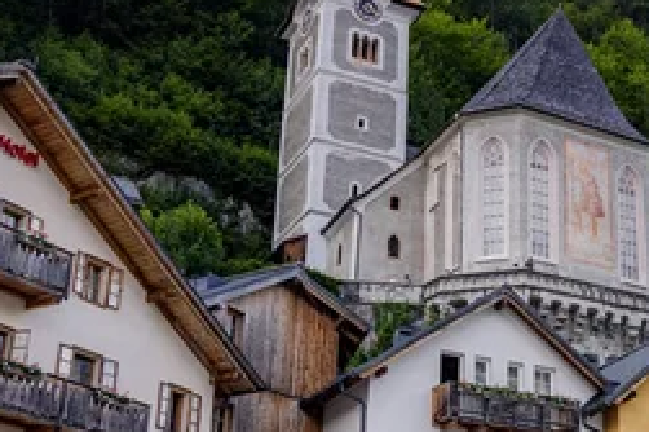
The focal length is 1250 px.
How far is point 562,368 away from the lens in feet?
125

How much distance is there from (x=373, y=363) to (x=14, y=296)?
1034 cm

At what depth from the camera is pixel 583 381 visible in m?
38.0

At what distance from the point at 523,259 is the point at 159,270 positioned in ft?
94.3

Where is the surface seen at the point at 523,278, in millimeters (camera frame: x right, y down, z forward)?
(9115, 2836, 56596)

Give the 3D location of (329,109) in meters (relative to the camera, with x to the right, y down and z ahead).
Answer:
(0.39, -6.65, 79.46)

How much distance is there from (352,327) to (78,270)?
12016mm

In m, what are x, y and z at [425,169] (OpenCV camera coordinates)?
(5.47, -2.51, 67.51)

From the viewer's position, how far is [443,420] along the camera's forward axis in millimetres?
35085

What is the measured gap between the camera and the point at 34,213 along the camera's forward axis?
99.8 feet

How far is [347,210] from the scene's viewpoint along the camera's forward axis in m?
69.3

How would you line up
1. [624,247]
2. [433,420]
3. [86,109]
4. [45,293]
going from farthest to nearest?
[86,109], [624,247], [433,420], [45,293]

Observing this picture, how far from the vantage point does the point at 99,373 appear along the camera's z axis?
101 ft

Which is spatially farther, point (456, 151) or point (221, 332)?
point (456, 151)

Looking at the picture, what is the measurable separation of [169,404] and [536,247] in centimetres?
2956

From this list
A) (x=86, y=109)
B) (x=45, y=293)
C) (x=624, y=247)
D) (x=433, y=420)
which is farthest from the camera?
(x=86, y=109)

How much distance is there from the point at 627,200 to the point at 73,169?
36601 mm

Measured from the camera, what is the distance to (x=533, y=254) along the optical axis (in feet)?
190

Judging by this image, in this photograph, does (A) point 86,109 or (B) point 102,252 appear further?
(A) point 86,109

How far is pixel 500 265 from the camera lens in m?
58.0

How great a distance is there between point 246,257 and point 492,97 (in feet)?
68.7

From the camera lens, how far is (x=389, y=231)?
221ft

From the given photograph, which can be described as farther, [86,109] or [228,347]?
[86,109]
